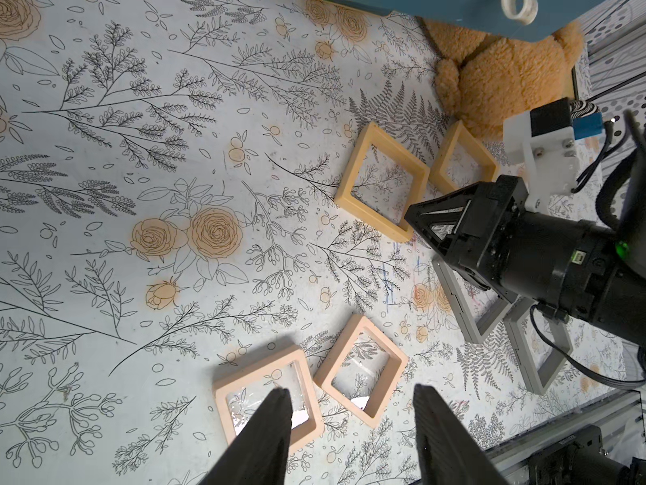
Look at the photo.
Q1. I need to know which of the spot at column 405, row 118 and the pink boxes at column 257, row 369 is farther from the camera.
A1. spot at column 405, row 118

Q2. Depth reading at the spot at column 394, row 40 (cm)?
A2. 33.0

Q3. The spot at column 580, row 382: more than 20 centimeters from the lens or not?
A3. Yes.

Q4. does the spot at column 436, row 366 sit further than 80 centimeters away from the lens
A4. No.

